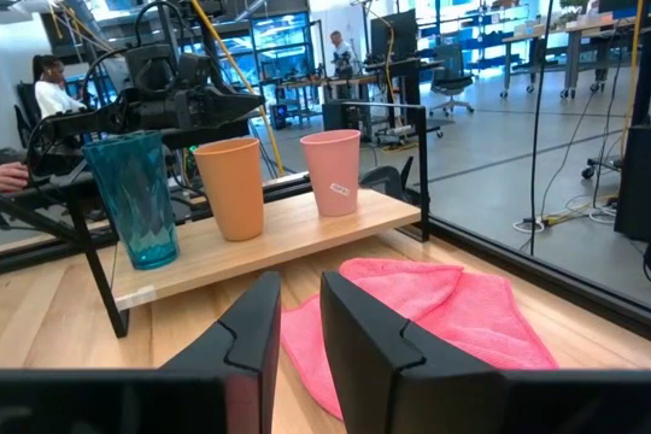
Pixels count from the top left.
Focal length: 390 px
1. In image coordinates where x increases rightward, what sign, positive or negative, does the horizontal displacement from the orange-brown cup at (x=229, y=157) to the pink cup at (x=332, y=146) have?
A: negative B: positive
B
2. Which border of the frame, right or left, lies furthest from the pink cloth at (x=457, y=301)?
A: left B: right
A
3. If I drag the orange-brown cup at (x=229, y=157) straight away from the pink cup at (x=332, y=146), which way does it move in the image, right or left?
A: right B: left
B
4. The pink cloth at (x=457, y=301) never gets reached by a sideways scan starting at the image centre if the scan goes which way, right or left?
A: right B: left
B
